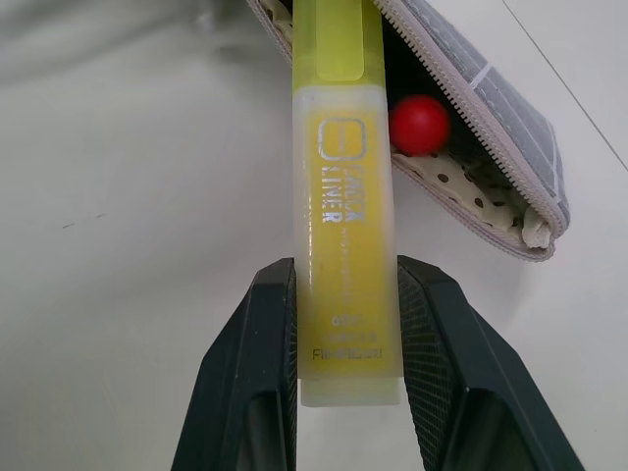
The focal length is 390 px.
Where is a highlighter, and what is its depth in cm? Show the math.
Position in the image: (345, 257)
Edges: (295, 203), (392, 201)
Span in the image = √((392 - 295)² + (203 - 201)²) = 97 px
True span ≈ 2.4 cm
Distance from the camera = focal length × true span / span in the image = 390 × 2.4 / 97 = 9.6 cm
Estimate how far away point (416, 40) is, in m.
0.103
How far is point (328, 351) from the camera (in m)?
0.086
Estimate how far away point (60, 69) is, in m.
0.168
